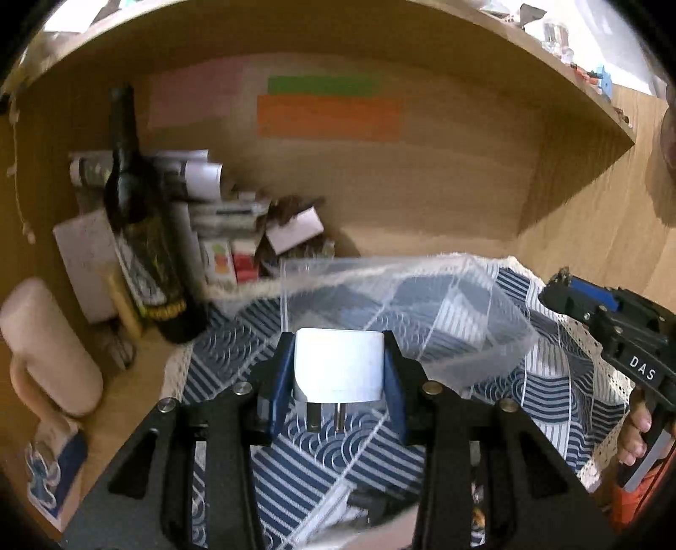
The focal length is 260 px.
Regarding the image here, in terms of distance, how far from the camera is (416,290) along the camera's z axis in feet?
1.24

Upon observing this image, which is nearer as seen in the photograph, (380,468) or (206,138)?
(380,468)

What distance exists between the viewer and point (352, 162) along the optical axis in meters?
0.36

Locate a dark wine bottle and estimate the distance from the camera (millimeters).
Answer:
(140,237), 182 millimeters

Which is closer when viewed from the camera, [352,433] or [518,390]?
[352,433]

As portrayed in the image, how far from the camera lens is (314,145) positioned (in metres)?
0.34

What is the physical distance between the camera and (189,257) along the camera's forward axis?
0.27m

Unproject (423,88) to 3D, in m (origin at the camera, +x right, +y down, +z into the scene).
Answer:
(0.125, -0.271, 0.297)

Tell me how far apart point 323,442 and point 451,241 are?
41.1cm

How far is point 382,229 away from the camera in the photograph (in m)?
0.43

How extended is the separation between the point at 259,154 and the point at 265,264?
15.8 centimetres

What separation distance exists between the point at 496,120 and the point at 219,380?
0.55 metres

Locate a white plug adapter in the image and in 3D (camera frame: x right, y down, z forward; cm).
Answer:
(338, 366), at (0.0, 3.7, 9.9)

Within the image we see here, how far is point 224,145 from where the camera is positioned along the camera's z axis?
31.4cm

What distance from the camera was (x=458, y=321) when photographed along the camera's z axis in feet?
1.07

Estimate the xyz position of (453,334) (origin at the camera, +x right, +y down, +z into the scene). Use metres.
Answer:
(0.149, 0.080, 0.306)

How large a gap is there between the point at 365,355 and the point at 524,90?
495 mm

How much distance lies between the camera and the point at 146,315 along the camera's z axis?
27.4 cm

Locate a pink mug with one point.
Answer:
[51, 347]

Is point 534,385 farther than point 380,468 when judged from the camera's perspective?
Yes

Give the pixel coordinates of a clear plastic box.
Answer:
[478, 322]
